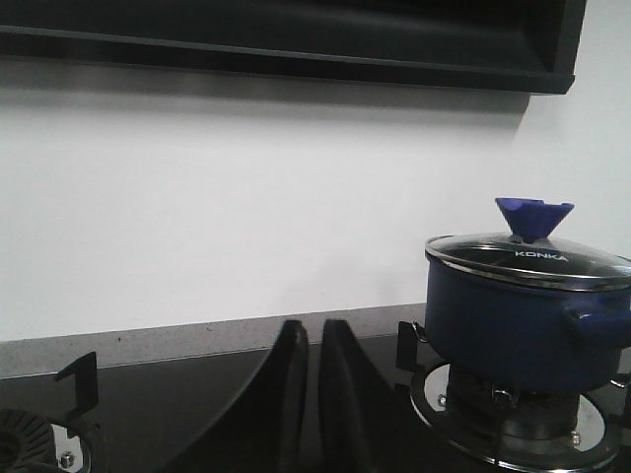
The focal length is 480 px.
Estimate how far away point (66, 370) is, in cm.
38.2
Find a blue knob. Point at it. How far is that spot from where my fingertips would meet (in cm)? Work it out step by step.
Where the fingertips would meet: at (314, 355), depth ≈ 11.6 cm
Blue knob: at (533, 219), depth ≈ 40.5 cm
Ahead = object depth − fingertip depth = 40.5 − 11.6 = 28.9 cm
Right of the fingertips ≈ 18.1 cm
Down from the fingertips ≈ -3.1 cm
Total distance = √(ahead² + right² + down²) = √(28.9² + 18.1² + (-3.1)²) = 34.2 cm
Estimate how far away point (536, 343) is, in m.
0.36
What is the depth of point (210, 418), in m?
0.42
